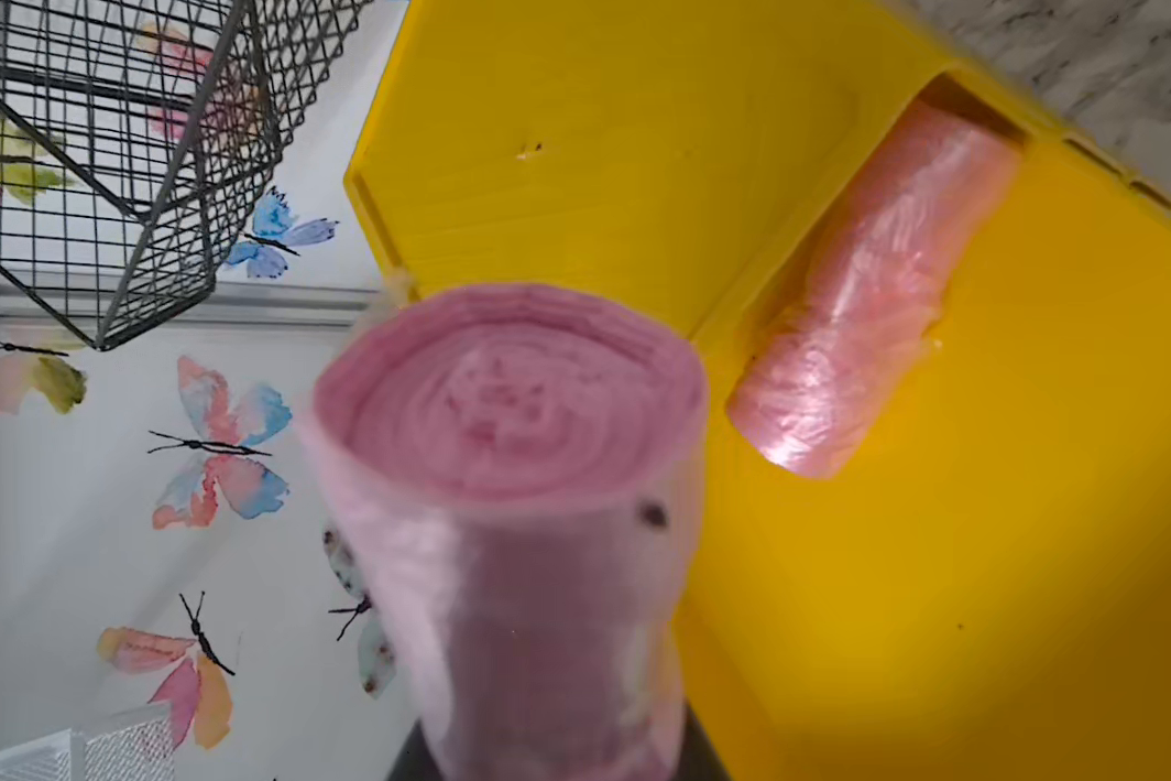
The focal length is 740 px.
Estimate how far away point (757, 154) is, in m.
0.18
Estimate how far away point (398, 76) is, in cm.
31.7
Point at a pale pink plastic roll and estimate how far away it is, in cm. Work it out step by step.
Location: (922, 195)
Endpoints: (811, 258), (931, 323)
Apparent span = √((931 − 811)² + (323 − 258)²) = 136 px
Physical span ≈ 3.6 cm
Distance from the camera = focal length × physical span / apparent span = 740 × 3.6 / 136 = 19.6 cm
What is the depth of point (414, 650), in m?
0.07
